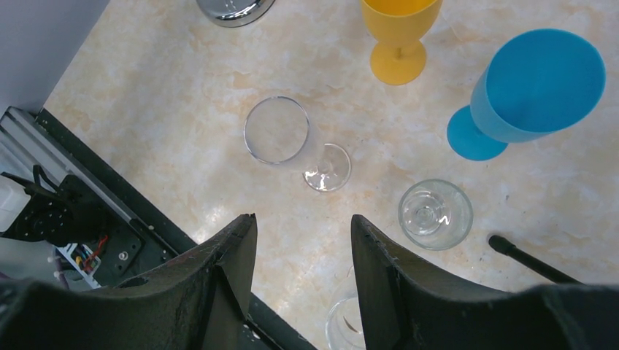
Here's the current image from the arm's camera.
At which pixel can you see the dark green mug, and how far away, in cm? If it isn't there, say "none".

none

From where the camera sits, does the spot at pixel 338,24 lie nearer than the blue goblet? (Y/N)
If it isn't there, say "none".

N.

